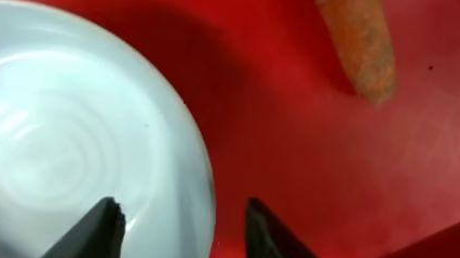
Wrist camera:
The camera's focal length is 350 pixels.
Can you confirm the jaws are lined up with the small pale blue bowl at [0, 145] to within 2.7 cm?
1) No 2) Yes
1) No
Tool tip moves 2 cm along its heading. Still short of the small pale blue bowl at [0, 145] afterwards?
1) Yes 2) No
1) Yes
